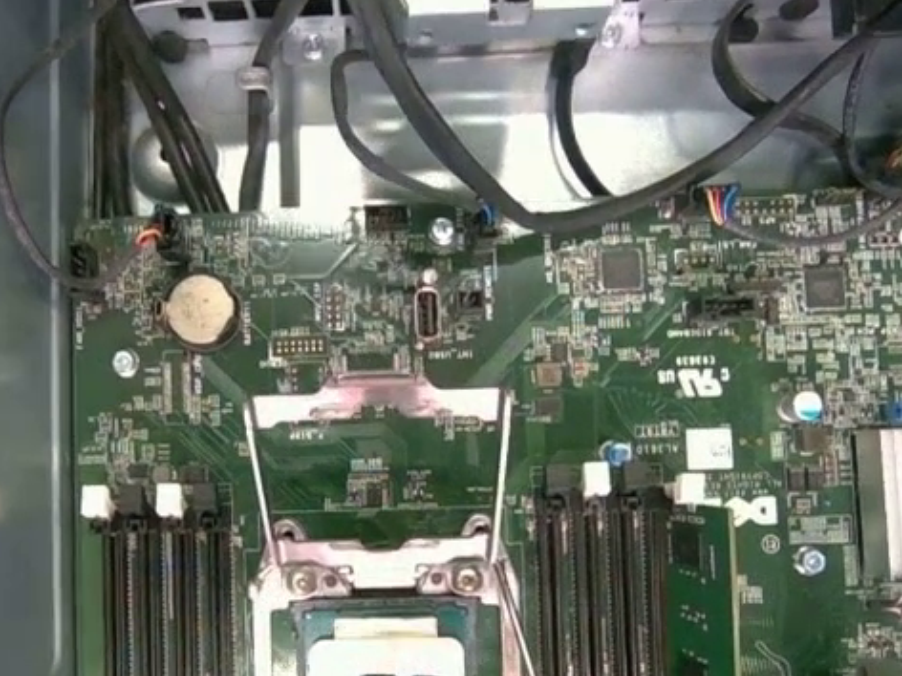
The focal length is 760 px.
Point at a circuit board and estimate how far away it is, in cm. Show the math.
Position in the image: (631, 403)
Endpoints: (81, 514), (859, 514)
Span in the image = 859 - 81 = 778 px
Physical span ≈ 21.7 cm
Distance from the camera = focal length * physical span / span in the image = 760 * 21.7 / 778 = 21.2 cm
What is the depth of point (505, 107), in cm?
23.8
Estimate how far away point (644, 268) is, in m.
0.22
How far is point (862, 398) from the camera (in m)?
0.21
